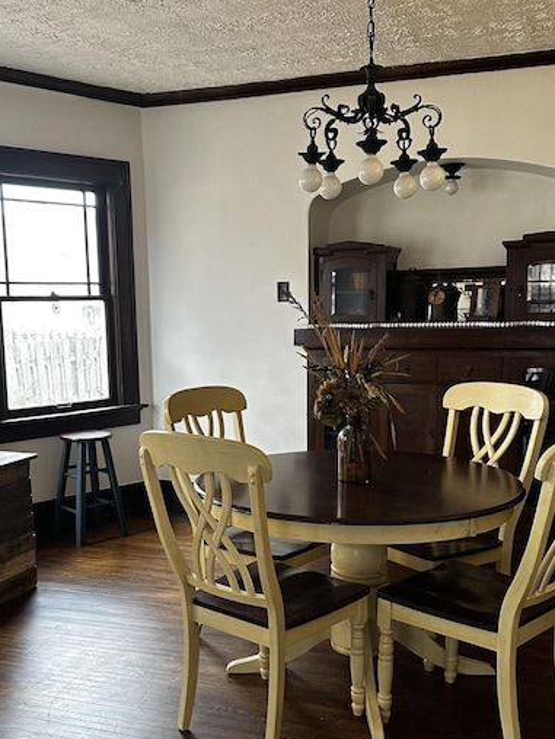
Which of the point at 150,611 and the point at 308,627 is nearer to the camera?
the point at 308,627

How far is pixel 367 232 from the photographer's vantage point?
590cm

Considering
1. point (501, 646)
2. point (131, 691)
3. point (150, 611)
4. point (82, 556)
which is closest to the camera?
point (501, 646)

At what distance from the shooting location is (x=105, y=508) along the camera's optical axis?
18.2ft

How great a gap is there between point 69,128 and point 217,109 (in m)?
0.94

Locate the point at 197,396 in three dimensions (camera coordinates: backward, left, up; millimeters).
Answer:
(-3841, 358, -122)

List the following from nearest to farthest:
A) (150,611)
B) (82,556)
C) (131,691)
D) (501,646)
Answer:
(501,646) < (131,691) < (150,611) < (82,556)

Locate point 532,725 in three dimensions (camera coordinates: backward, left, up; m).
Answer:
(-2.82, -0.84, -1.17)

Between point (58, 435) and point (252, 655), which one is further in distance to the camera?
point (58, 435)

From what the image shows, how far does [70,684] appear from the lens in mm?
3123

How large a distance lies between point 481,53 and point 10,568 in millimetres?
3656

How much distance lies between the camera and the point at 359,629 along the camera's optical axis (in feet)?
9.15

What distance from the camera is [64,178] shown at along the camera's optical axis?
5229 mm

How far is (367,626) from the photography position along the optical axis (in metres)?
2.91

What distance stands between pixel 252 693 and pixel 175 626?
0.72 meters

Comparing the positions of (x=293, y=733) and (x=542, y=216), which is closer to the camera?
(x=293, y=733)

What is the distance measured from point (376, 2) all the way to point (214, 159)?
188 centimetres

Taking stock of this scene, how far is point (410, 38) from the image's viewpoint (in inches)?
178

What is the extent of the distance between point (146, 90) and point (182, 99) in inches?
9.1

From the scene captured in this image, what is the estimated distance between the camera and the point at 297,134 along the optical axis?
5.40 meters

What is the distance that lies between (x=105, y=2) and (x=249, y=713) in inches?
117

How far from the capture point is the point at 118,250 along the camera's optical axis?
5.60 m

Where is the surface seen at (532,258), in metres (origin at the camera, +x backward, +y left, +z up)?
(-5.14, -1.46, 0.63)
